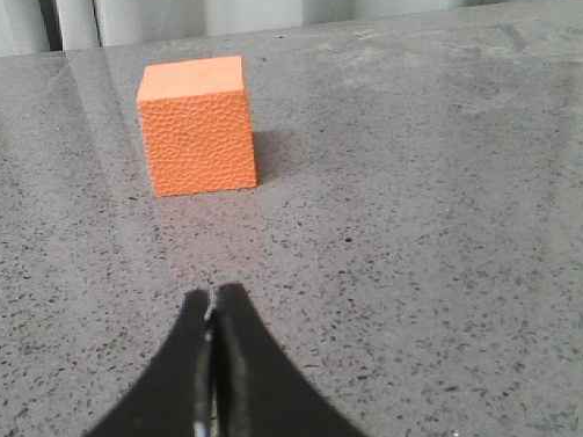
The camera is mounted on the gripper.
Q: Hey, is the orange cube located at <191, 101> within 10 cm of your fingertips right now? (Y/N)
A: N
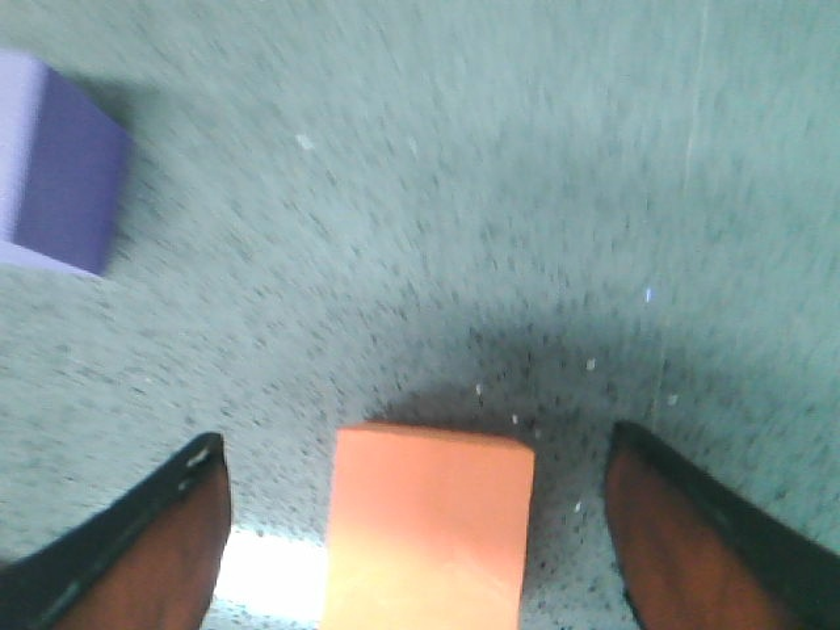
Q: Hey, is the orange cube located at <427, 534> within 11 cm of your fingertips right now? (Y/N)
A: Y
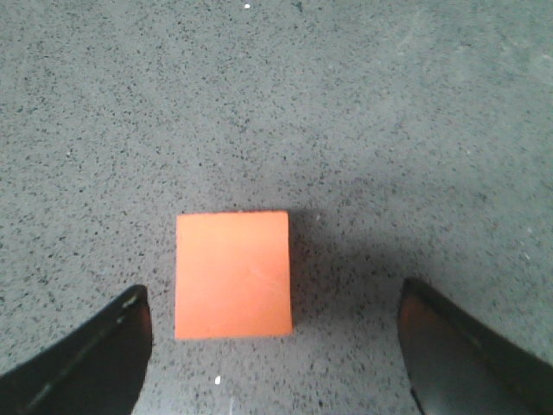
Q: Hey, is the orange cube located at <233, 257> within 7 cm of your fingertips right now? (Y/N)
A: N
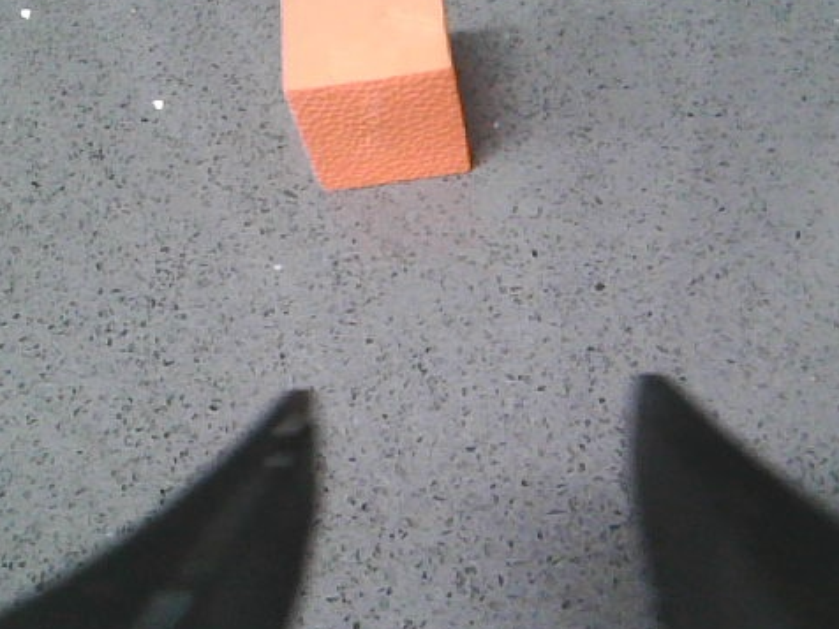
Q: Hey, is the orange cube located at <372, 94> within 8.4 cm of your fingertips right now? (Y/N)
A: N
